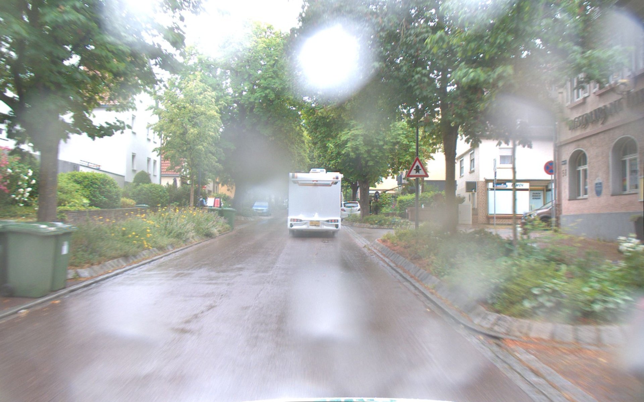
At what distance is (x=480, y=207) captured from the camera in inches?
1373

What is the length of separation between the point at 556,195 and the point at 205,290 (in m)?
16.9

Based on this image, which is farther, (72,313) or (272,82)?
(272,82)

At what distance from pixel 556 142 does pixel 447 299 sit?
1560 centimetres

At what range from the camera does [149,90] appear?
13190 mm

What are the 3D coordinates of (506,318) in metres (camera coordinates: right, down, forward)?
(2.15, 1.38, 6.51)

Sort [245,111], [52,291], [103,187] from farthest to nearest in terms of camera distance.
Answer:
1. [245,111]
2. [103,187]
3. [52,291]

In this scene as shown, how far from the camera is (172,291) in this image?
9.02 metres

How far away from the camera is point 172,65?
11671 millimetres

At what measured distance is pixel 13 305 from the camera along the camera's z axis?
7818mm

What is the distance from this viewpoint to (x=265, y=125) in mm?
36467

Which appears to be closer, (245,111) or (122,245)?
(122,245)

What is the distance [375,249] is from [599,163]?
826 cm

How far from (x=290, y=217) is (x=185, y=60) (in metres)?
11.4

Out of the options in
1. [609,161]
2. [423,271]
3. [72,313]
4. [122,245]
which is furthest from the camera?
[609,161]

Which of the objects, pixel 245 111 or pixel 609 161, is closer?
pixel 609 161

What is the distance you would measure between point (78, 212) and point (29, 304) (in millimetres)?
12814

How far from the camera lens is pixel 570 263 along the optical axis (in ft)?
23.7

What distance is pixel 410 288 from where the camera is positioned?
9.58m

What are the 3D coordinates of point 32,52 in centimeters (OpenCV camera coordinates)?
(-467, -220, 858)

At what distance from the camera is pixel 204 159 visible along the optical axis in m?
24.5

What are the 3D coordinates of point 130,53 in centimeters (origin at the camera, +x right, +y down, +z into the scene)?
(-394, -277, 1086)

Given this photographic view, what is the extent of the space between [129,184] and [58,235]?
3105 cm
